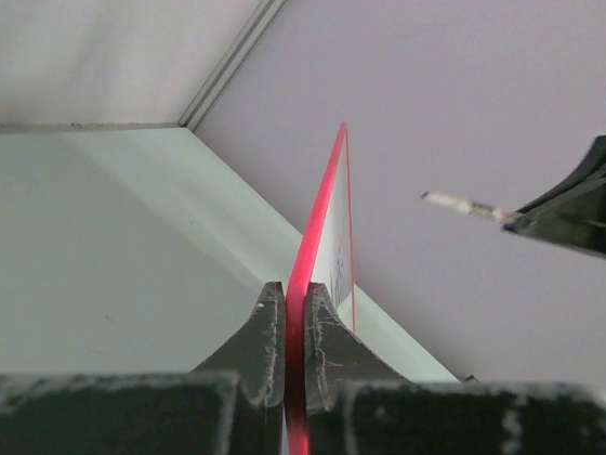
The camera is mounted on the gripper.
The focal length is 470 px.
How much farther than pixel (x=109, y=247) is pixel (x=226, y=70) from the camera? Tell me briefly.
Roughly 0.368 m.
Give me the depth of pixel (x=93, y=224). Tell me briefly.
I'd estimate 0.489 m.
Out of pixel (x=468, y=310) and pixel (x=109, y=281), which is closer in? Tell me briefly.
Closer: pixel (x=109, y=281)
